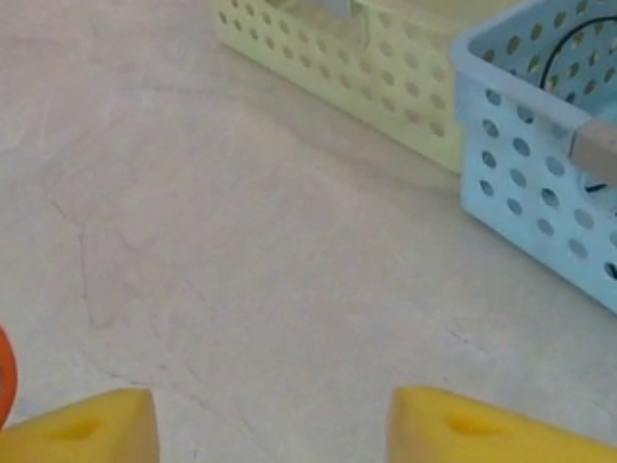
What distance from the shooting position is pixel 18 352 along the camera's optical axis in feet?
0.967

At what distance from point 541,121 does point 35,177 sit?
0.799 ft

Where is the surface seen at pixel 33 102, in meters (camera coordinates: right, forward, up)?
(-0.158, 0.420, 0.074)

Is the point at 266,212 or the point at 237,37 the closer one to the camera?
the point at 266,212

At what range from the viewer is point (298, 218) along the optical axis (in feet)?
1.118

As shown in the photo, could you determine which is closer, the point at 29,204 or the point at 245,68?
the point at 29,204

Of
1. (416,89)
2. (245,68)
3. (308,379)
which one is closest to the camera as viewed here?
(308,379)

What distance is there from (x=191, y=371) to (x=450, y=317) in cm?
10.0

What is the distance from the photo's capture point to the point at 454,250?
0.322 metres

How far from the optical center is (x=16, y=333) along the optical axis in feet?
0.991

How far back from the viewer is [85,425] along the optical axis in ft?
0.268

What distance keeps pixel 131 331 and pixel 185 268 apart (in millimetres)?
37

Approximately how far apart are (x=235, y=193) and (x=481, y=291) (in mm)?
121

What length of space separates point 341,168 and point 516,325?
11.4 centimetres

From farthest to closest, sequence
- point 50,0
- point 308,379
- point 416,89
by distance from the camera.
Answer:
point 50,0
point 416,89
point 308,379

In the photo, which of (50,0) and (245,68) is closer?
(245,68)

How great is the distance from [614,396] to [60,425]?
231 mm

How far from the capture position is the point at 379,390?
276 millimetres

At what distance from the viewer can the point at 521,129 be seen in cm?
27.3

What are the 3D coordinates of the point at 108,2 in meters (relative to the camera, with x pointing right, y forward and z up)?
(-0.140, 0.507, 0.159)

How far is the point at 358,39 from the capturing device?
13.44 inches

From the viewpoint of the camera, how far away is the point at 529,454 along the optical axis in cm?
7.7

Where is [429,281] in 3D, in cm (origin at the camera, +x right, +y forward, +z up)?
(4.8, 31.0, -1.9)
